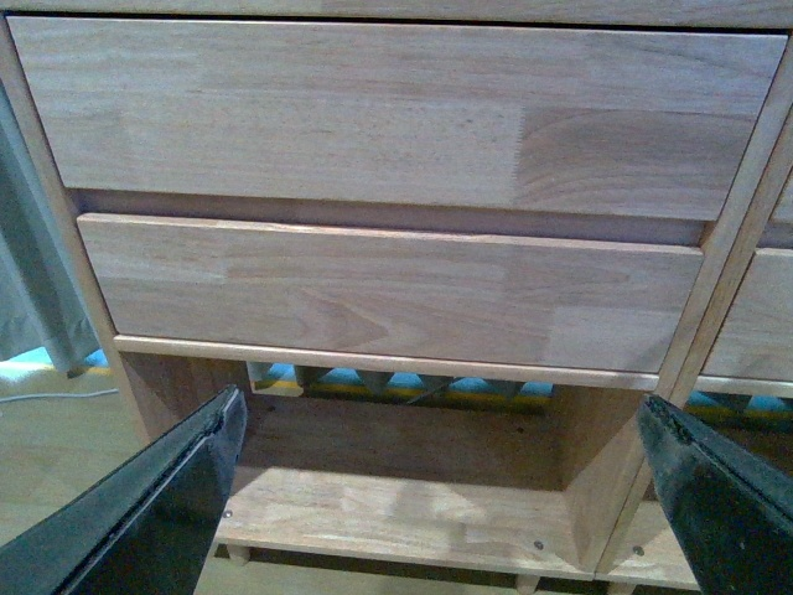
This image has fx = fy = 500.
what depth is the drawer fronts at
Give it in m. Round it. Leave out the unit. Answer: 0.45
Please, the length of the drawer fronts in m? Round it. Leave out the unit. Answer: 0.54
